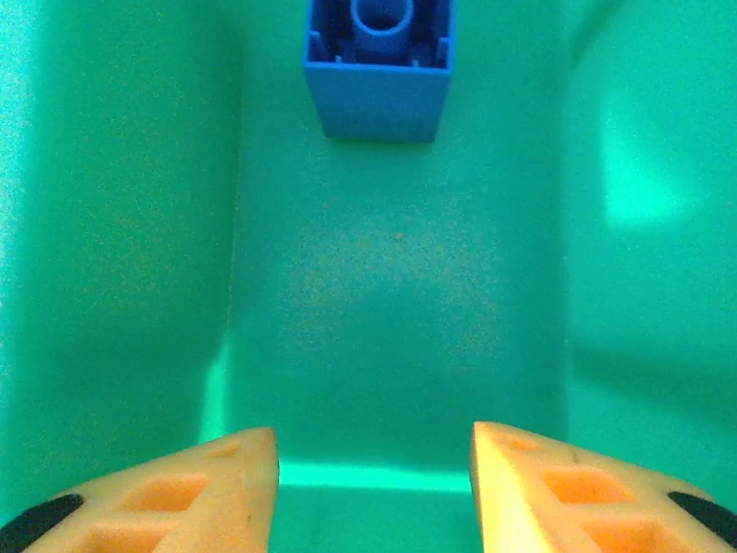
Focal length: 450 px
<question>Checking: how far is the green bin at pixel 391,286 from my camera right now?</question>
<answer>Its depth is about 133 millimetres.</answer>
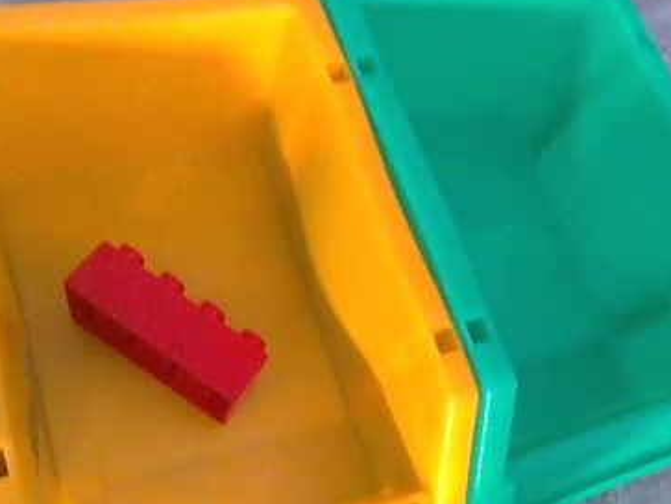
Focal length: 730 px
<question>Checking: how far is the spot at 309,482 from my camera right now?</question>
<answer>Its depth is about 243 millimetres.</answer>
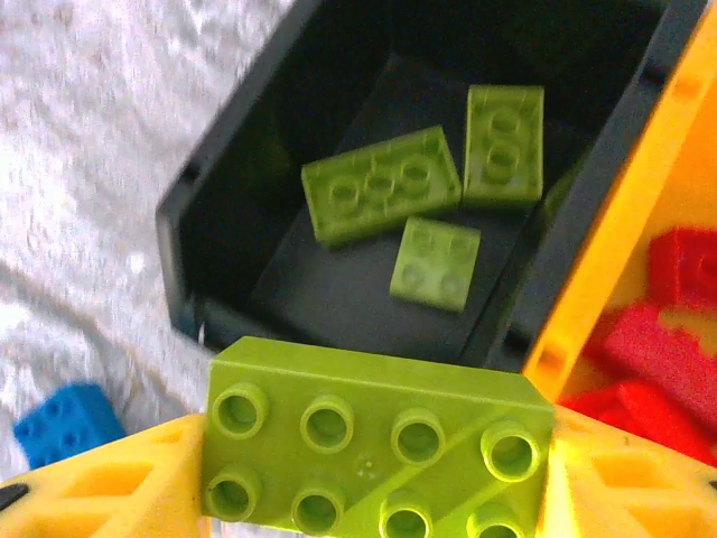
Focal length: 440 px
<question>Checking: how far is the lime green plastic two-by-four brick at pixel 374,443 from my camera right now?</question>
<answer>Its depth is about 75 millimetres.</answer>
